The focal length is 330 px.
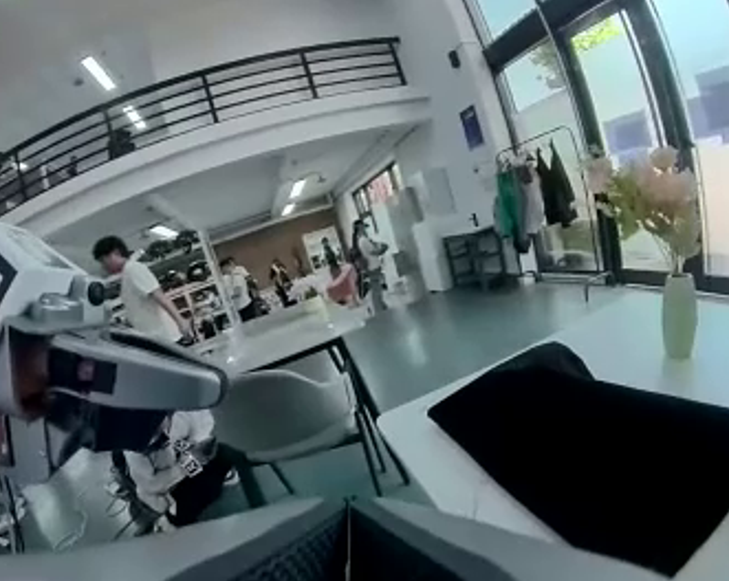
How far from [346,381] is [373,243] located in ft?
13.089

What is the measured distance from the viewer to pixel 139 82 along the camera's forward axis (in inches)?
128.46

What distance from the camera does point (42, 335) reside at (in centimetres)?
14.2

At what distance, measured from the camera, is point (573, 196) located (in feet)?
9.324

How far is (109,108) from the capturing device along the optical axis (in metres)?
3.148

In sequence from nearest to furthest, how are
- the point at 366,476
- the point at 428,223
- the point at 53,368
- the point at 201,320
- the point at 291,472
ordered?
1. the point at 53,368
2. the point at 366,476
3. the point at 291,472
4. the point at 201,320
5. the point at 428,223

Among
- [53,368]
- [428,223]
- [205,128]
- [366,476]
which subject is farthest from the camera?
[428,223]

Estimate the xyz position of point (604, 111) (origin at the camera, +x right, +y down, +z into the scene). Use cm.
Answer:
(213.8, -165.9, 250.7)

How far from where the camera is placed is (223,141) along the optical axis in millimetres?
3483

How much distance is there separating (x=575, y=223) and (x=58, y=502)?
5.300 m

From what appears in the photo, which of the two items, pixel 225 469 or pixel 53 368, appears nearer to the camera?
pixel 53 368

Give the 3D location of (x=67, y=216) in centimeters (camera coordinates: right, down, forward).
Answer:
(-323.6, -90.7, 292.0)

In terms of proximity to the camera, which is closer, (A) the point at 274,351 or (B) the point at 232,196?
(A) the point at 274,351

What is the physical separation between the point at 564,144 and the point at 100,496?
193.89 inches

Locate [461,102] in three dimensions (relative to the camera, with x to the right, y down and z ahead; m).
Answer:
(1.160, -2.278, 3.748)

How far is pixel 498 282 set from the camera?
3.996 meters

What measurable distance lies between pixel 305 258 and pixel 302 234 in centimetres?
37.8

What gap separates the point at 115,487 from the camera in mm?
1782

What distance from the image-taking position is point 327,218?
5247mm

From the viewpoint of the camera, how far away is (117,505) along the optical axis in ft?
5.195

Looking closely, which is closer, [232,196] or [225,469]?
[225,469]

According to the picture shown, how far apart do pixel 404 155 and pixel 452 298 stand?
243.9 cm

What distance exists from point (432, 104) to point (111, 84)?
400.7cm
